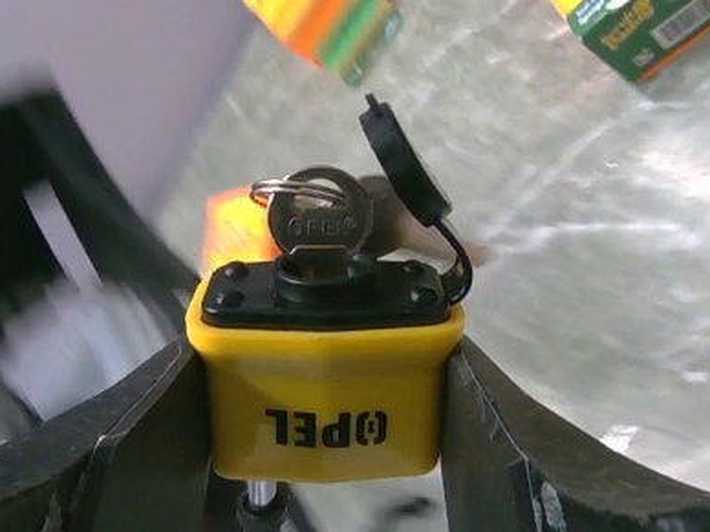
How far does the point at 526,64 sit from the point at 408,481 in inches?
11.17

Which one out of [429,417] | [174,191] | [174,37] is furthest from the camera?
[174,191]

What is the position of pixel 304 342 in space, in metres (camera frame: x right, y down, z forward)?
(-0.009, 0.013, 0.122)

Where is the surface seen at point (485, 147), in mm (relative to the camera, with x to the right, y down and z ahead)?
(87, -80, 480)

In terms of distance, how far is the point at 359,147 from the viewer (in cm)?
56.4

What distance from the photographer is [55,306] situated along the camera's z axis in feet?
1.078

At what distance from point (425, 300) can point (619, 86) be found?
34.3 centimetres

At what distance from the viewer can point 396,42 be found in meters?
0.556

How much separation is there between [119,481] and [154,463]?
0.043 ft

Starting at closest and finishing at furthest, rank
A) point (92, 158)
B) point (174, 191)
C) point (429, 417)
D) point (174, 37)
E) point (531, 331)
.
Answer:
1. point (429, 417)
2. point (92, 158)
3. point (531, 331)
4. point (174, 37)
5. point (174, 191)

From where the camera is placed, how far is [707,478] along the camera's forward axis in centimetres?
35.2

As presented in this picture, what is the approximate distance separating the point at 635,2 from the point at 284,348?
1.034ft

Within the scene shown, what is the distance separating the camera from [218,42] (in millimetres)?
717

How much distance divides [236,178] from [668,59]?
0.396 metres

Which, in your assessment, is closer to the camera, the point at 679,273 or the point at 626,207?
the point at 679,273

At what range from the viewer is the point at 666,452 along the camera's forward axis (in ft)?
1.203

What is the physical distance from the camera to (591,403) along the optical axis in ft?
1.308

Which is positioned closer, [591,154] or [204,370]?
[204,370]

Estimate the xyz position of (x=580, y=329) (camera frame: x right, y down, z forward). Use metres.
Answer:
(0.129, 0.036, 0.410)

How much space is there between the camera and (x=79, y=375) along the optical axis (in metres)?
0.791

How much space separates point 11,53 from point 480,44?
409 mm

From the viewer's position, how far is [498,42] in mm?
487

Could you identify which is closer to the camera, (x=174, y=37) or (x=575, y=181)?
(x=575, y=181)
